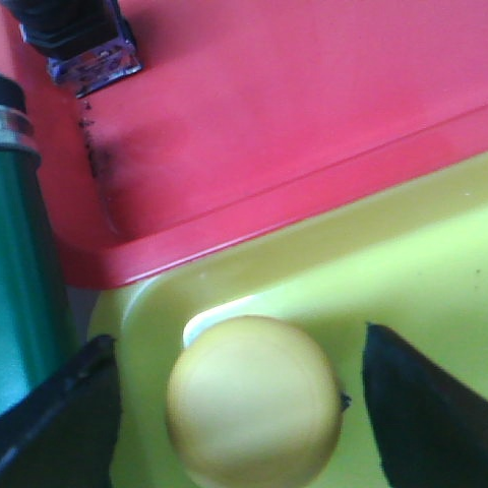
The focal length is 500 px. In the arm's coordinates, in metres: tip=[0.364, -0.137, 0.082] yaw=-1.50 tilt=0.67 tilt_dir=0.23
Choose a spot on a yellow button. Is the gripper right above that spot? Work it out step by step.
Yellow button: pixel (255, 401)
Going straight down, the gripper lands at: (248, 369)
Offset right in the image: about 0.002 m
Offset up in the image: about -0.007 m
Image right, in the arm's axes = (cos(yaw), sin(yaw)) = (cos(-1.50), sin(-1.50)) = (0.071, -0.997)
Image up, in the arm's axes = (-sin(yaw), cos(yaw)) = (0.997, 0.071)
Move = offset right * image right + offset up * image up = 0.002 * (0.071, -0.997) + (-0.007) * (0.997, 0.071) = (-0.007, -0.002) m
New position = tip + move = (0.364, -0.137) + (-0.007, -0.002) = (0.357, -0.139) m
Distance to move = sqrt((-0.007)^2 + (-0.002)^2) = 0.007 m
Lined up (within 0.02 m)? 0.007 < 0.02, so yes
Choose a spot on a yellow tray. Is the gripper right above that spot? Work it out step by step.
Yellow tray: pixel (442, 305)
Going straight down, the gripper lands at: (248, 369)
Offset right in the image: about 0.062 m
Offset up in the image: about 0.023 m
Image right, in the arm's axes = (cos(yaw), sin(yaw)) = (cos(-1.50), sin(-1.50)) = (0.071, -0.997)
Image up, in the arm's axes = (-sin(yaw), cos(yaw)) = (0.997, 0.071)
Move = offset right * image right + offset up * image up = 0.062 * (0.071, -0.997) + 0.023 * (0.997, 0.071) = (0.027, -0.060) m
New position = tip + move = (0.364, -0.137) + (0.027, -0.060) = (0.391, -0.197) m
Distance to move = sqrt(0.027^2 + (-0.060)^2) = 0.066 m
Lined up (within 0.02 m)? 0.066 >= 0.02, so no
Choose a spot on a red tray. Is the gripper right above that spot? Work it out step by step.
Red tray: pixel (320, 113)
Going straight down, the gripper lands at: (248, 369)
Offset right in the image: about 0.024 m
Offset up in the image: about 0.104 m
Image right, in the arm's axes = (cos(yaw), sin(yaw)) = (cos(-1.50), sin(-1.50)) = (0.071, -0.997)
Image up, in the arm's axes = (-sin(yaw), cos(yaw)) = (0.997, 0.071)
Move = offset right * image right + offset up * image up = 0.024 * (0.071, -0.997) + 0.104 * (0.997, 0.071) = (0.105, -0.017) m
New position = tip + move = (0.364, -0.137) + (0.105, -0.017) = (0.469, -0.154) m
Distance to move = sqrt(0.105^2 + (-0.017)^2) = 0.106 m
Lined up (within 0.02 m)? 0.106 >= 0.02, so no
